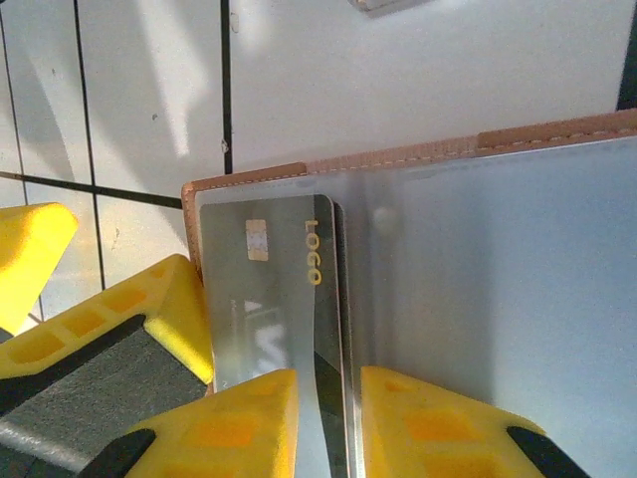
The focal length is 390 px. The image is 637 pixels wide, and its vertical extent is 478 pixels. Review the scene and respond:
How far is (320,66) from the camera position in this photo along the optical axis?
0.097 metres

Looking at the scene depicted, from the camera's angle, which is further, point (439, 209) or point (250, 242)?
point (250, 242)

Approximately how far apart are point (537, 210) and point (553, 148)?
0.011 metres

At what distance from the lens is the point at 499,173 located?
7.2cm

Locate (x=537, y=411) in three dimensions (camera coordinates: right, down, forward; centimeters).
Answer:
(4.2, 3.2, 7.4)

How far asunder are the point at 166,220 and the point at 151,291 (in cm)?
4.7

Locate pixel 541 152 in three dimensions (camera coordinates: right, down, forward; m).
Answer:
(0.039, -0.016, 0.068)

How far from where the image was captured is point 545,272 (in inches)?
2.74

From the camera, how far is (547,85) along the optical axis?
69mm

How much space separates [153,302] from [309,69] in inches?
2.92

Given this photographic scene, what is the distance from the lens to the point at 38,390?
81mm

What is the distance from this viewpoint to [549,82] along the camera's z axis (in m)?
0.069

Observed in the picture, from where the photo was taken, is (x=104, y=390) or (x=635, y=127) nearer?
(x=635, y=127)

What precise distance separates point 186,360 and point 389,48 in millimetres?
96

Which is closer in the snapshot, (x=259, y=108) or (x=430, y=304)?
(x=430, y=304)

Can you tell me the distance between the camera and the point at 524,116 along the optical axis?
0.072 m

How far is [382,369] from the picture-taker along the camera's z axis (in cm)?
8.6

